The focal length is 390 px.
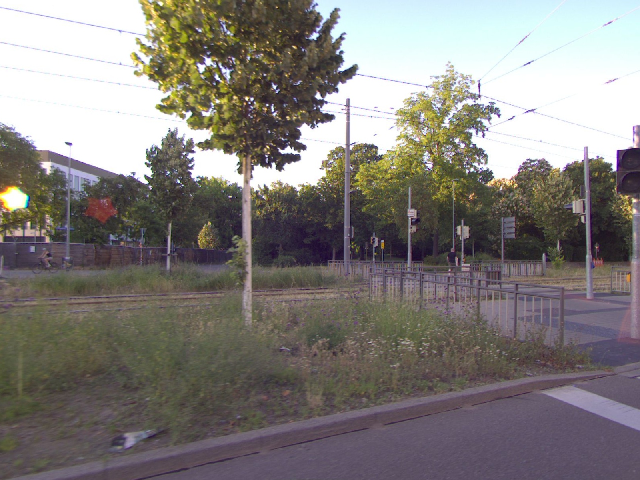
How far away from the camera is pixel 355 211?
4277 centimetres

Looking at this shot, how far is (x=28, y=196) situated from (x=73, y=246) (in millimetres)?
28397

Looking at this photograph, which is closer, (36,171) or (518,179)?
(518,179)

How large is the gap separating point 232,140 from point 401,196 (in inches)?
1422

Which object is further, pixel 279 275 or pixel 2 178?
pixel 2 178

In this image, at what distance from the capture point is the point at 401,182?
4373 centimetres

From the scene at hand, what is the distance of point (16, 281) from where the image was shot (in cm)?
1409

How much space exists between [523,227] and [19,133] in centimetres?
6892

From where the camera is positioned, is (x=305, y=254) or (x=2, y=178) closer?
(x=305, y=254)

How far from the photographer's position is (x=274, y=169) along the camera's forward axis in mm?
6554

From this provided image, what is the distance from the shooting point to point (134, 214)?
141 ft

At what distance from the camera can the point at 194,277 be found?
50.3 ft

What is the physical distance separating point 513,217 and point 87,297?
1942 inches

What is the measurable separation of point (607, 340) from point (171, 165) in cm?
1479

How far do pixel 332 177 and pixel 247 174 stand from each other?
3858cm

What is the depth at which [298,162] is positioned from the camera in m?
6.13

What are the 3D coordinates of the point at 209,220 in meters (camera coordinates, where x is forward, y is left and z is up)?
(75.94, 21.47, 3.60)

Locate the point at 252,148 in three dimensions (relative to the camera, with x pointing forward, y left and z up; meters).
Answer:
(5.36, 0.93, 1.20)

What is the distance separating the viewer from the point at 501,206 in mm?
43704

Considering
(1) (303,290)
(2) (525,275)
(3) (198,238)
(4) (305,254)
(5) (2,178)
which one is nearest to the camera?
(1) (303,290)

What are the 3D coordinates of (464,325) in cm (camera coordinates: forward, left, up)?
(621, -226, -129)

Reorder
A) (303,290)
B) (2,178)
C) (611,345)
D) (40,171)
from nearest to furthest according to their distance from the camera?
(611,345) < (303,290) < (2,178) < (40,171)

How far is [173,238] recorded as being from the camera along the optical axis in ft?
176
